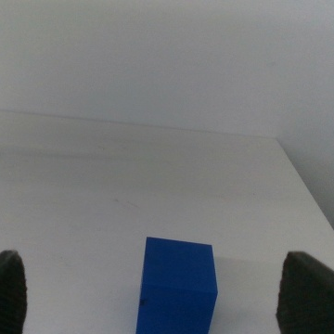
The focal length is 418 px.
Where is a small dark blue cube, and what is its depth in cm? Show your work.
Location: (179, 284)
Endpoints: (141, 285), (217, 293)
Span in pixels = sqrt((217 - 141)**2 + (293 - 285)**2) = 76 px
Actual span ~ 4.7 cm
Depth = focal length * actual span / span in pixels = 418 * 4.7 / 76 = 25.9 cm
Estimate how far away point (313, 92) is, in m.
0.618
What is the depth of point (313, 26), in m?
0.575
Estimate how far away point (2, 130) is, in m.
0.590
